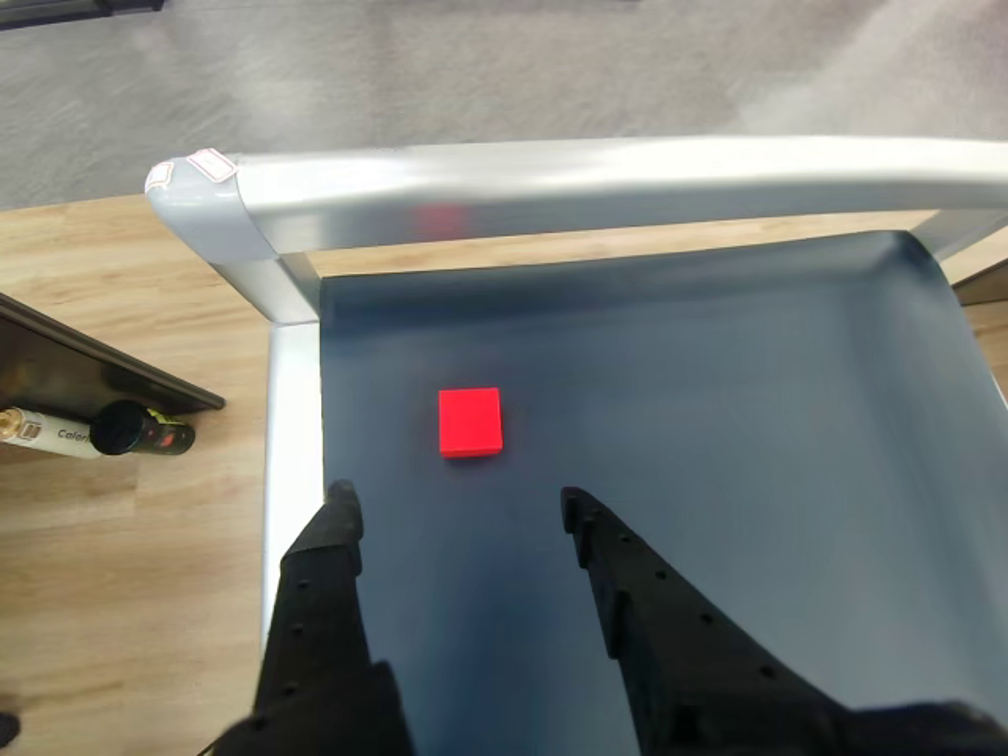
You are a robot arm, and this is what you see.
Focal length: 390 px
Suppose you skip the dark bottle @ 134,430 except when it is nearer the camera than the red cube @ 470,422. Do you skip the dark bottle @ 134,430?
yes
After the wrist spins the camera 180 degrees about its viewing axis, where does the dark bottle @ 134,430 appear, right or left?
right
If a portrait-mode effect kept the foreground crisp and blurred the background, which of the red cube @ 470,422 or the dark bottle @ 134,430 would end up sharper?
the red cube
